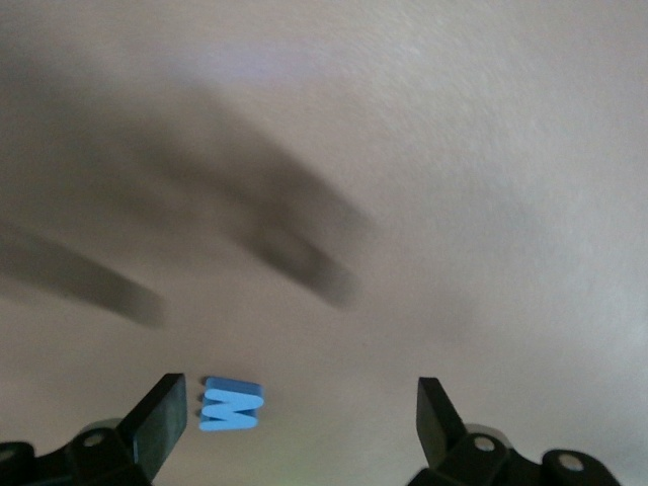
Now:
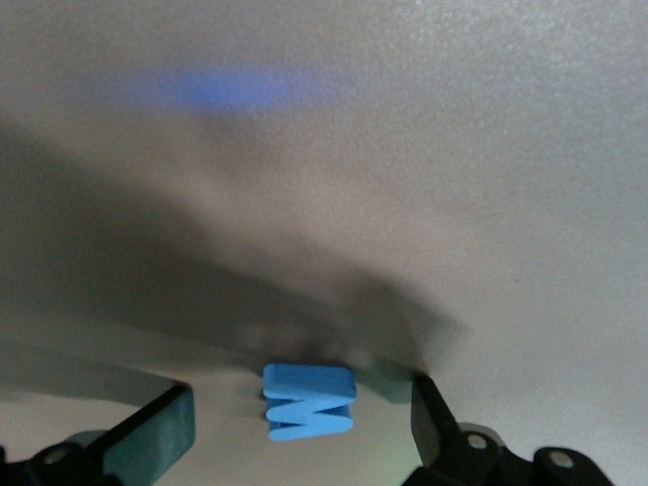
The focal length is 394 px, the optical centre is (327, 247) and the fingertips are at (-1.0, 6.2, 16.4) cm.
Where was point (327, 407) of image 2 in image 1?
[242, 409]
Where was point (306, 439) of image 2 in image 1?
[223, 431]
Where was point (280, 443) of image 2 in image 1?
[206, 433]
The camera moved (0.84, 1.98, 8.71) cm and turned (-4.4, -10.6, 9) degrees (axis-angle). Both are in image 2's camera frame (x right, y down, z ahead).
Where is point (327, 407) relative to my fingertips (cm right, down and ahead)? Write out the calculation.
Match in image 1: (242, 409)
Lens distortion: small
With the camera's turn undone = (242, 409) rotated by (4.4, 10.6, -9) degrees = (340, 378)
Shift in y = 378 - 407 = -29 px
Pixels from centre = 378 - 247 = 131 px
Depth = (focal length · move down - pixels from centre · move ahead) / shift = (394 · 1.98 - 131 · 8.71) / (-29) = (780.12 - 1141.01) / (-29) = -360.89 / (-29) = 12.4 cm
Right of the camera = (x - centre x) · depth / focal length = (327 - 327) · 12.4 / 394 = 0.0 cm
Down from the camera = (y - centre y) · depth / focal length = (407 - 247) · 12.4 / 394 = 5.0 cm
Offset = (right, down, depth) - fingertips = (0.0, 5.0, 12.4) - (-1.0, 6.2, 16.4) = (1.0, -1.2, -4.0) cm
Between the fingers? maybe
